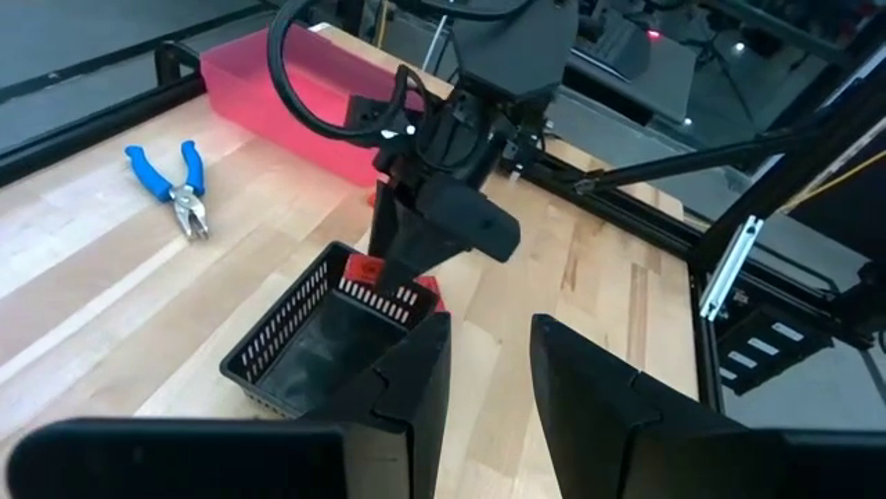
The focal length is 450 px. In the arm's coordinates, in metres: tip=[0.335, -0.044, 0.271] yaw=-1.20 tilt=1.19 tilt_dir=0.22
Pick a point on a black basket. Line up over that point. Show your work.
Black basket: pixel (330, 326)
Where the gripper would land: below the picture
Gap right in the picture ≈ -0.025 m
Gap up in the picture ≈ 0.191 m
Picture right, in the arm's axes = (cos(yaw), sin(yaw)) = (cos(-1.20), sin(-1.20)) = (0.362, -0.932)
Picture up, in the arm's axes = (-sin(yaw), cos(yaw)) = (0.932, 0.362)
Move = gap right × picture right + gap up × picture up = -0.025 × (0.362, -0.932) + 0.191 × (0.932, 0.362) = (0.169, 0.092) m
Goal = tip + move = (0.335, -0.044) + (0.169, 0.092) = (0.504, 0.048) m
Distance to move = √(0.169² + 0.092²) = 0.192 m
Lined up to begin with (within 0.02 m)? 0.192 ≥ 0.02, so no
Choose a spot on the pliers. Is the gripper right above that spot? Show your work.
Pliers: pixel (186, 193)
Where the gripper would land: below the picture
Gap right in the picture ≈ -0.196 m
Gap up in the picture ≈ 0.301 m
Picture right, in the arm's axes = (cos(yaw), sin(yaw)) = (cos(-1.20), sin(-1.20)) = (0.362, -0.932)
Picture up, in the arm's axes = (-sin(yaw), cos(yaw)) = (0.932, 0.362)
Move = gap right × picture right + gap up × picture up = -0.196 × (0.362, -0.932) + 0.301 × (0.932, 0.362) = (0.210, 0.292) m
Goal = tip + move = (0.335, -0.044) + (0.210, 0.292) = (0.545, 0.248) m
Distance to move = √(0.210² + 0.292²) = 0.360 m
Lined up (within 0.02 m)? 0.360 ≥ 0.02, so no
